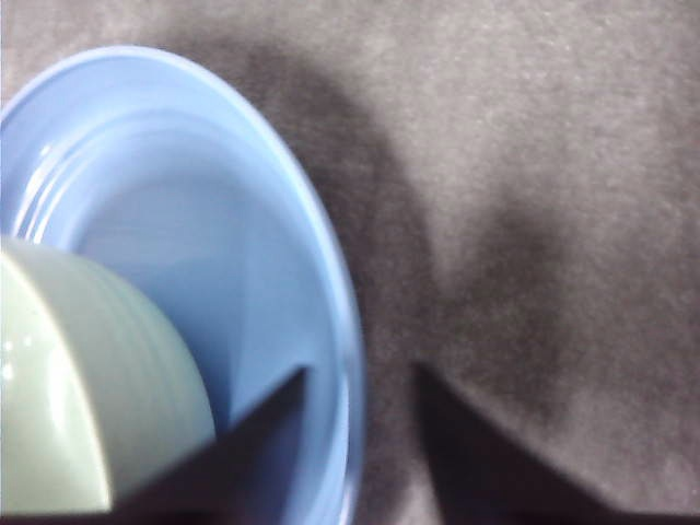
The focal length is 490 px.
(1) Compute the x-y correction (end-effector frame, no approach) needed to point the gripper at the bowl located at column 77, row 373.
Solution: 6.7 cm to the left / 0.5 cm up
